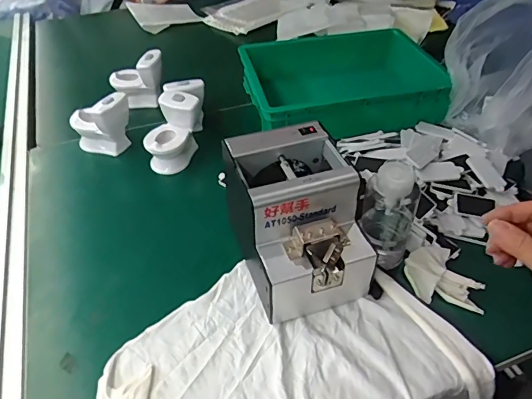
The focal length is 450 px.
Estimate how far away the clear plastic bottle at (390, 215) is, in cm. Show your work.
Endpoints: (403, 161), (377, 264)
True size ≈ 13.2 cm
Apparent size = sqrt((403 - 377)^2 + (264 - 161)^2) = 106 px
Distance from the camera = focal length * true size / apparent size = 450 * 13.2 / 106 = 56.0 cm
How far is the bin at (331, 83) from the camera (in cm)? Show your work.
Endpoints: (249, 96), (449, 74)
True size ≈ 38.8 cm
Apparent size = sqrt((449 - 249)^2 + (96 - 74)^2) = 201 px
Distance from the camera = focal length * true size / apparent size = 450 * 38.8 / 201 = 86.9 cm
